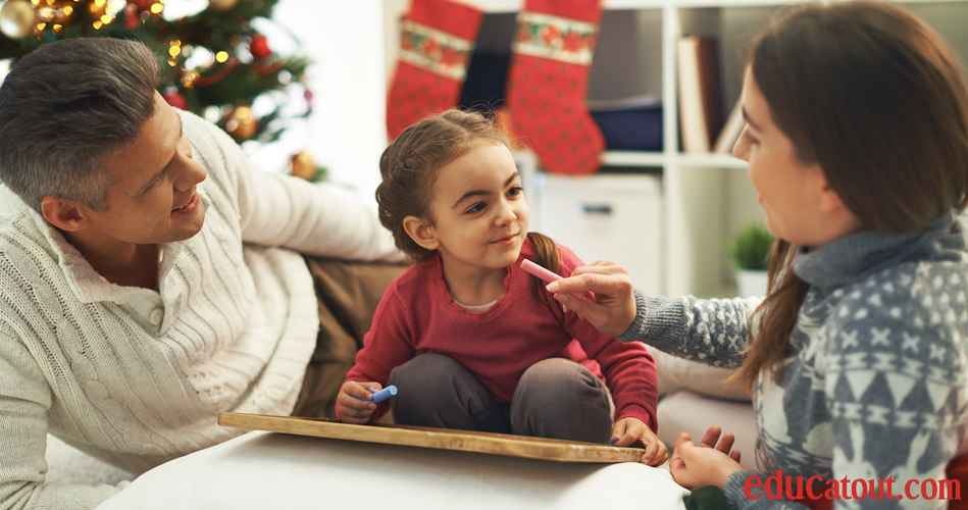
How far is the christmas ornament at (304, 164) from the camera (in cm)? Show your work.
Opposite edges: (304, 150), (304, 179)
Actual span ≈ 7.5 cm
Apparent span = 179 - 150 = 29 px
Focal length ≈ 700 px
Depth = focal length * actual span / apparent span = 700 * 7.5 / 29 = 181.0 cm
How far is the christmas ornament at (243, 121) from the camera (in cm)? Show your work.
Opposite edges: (240, 106), (240, 141)
Actual span ≈ 8.5 cm
Apparent span = 141 - 106 = 35 px
Depth = focal length * actual span / apparent span = 700 * 8.5 / 35 = 170.0 cm
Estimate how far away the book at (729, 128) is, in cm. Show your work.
Opposite edges: (741, 98), (714, 152)
Actual span ≈ 17.5 cm
Apparent span = sqrt((741 - 714)^2 + (152 - 98)^2) = 60 px
Depth = focal length * actual span / apparent span = 700 * 17.5 / 60 = 204.2 cm
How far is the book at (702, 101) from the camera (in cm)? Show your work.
Opposite edges: (694, 35), (702, 153)
Actual span ≈ 35.3 cm
Apparent span = sqrt((702 - 694)^2 + (153 - 35)^2) = 118 px
Depth = focal length * actual span / apparent span = 700 * 35.3 / 118 = 209.4 cm
